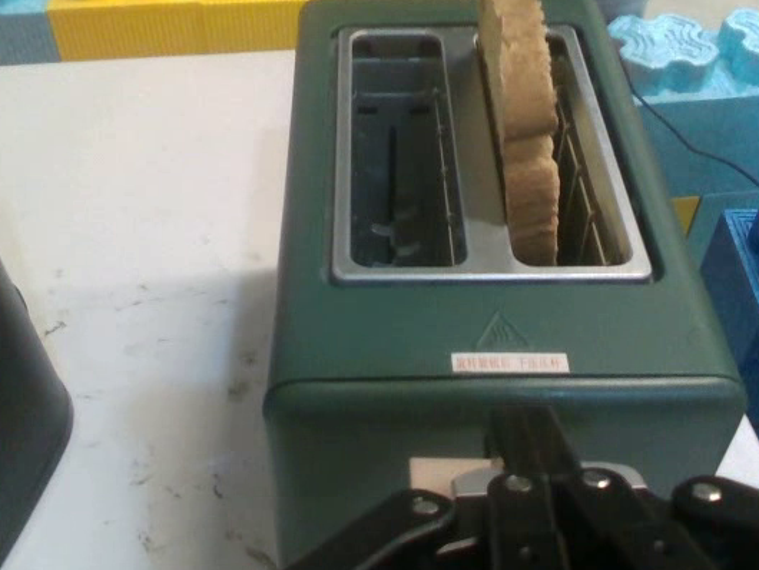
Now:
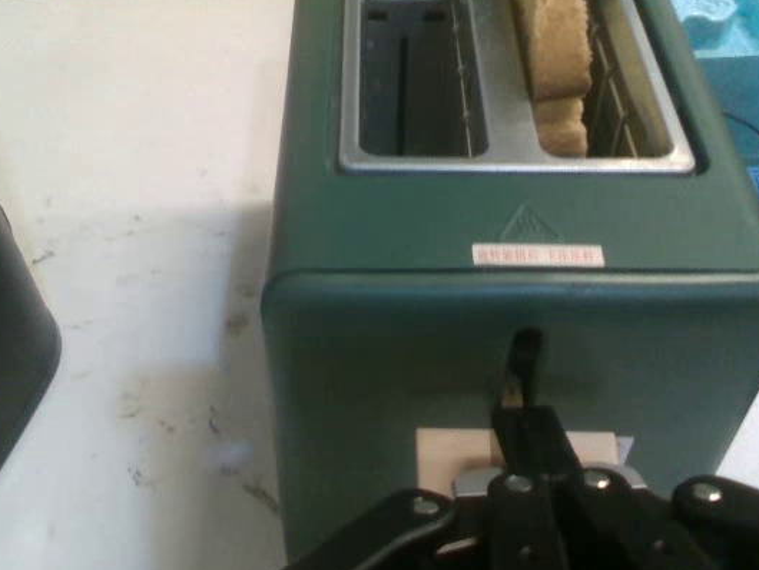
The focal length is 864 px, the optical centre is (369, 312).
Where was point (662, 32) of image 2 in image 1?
[623, 135]
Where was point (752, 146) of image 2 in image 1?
[737, 184]
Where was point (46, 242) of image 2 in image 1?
[57, 313]
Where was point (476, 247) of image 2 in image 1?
[455, 355]
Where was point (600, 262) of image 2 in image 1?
[565, 369]
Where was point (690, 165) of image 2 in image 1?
[647, 272]
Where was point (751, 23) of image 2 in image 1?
[733, 66]
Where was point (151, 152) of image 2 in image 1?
[155, 221]
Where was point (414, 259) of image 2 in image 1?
[400, 368]
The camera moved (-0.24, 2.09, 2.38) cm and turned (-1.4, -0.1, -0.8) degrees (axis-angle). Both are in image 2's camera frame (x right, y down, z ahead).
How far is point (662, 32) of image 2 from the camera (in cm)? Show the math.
In image 1: (623, 135)
Lens distortion: small
With the camera's turn undone = (623, 135) rotated by (1.4, 0.1, 0.8) degrees = (629, 116)
Shift in y = 116 - 32 = 84 px
Pixels from centre = 116 - 312 = -196 px
Depth = (focal length * move down - pixels from centre * move ahead) / shift = (864 * 2.09 - (-196) * 2.38) / 84 = (1805.76 - (-466.48)) / 84 = 2272.24 / 84 = 27.1 cm
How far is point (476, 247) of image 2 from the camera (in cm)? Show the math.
In image 1: (455, 355)
Lens distortion: small
With the camera's turn undone = (455, 355) rotated by (1.4, 0.1, 0.8) degrees = (456, 335)
Shift in y = 335 - 247 = 88 px
Pixels from centre = 335 - 312 = 23 px
Depth = (focal length * move down - pixels from centre * move ahead) / shift = (864 * 2.09 - 23 * 2.38) / 88 = (1805.76 - 54.74) / 88 = 1751.02 / 88 = 19.9 cm
